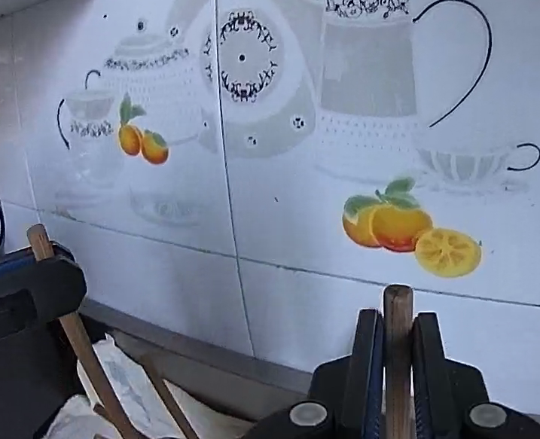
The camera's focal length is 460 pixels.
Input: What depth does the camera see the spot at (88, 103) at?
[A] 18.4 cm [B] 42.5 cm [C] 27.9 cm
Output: B
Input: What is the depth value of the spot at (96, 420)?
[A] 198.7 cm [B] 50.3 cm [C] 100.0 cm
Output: B
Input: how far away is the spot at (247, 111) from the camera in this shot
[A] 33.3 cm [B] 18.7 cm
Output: A
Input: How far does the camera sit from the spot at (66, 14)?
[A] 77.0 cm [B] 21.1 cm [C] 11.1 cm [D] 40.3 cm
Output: D
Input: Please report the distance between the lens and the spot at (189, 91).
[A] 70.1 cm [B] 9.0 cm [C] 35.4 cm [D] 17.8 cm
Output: C
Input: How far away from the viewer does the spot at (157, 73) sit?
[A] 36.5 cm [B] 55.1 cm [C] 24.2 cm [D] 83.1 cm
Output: A
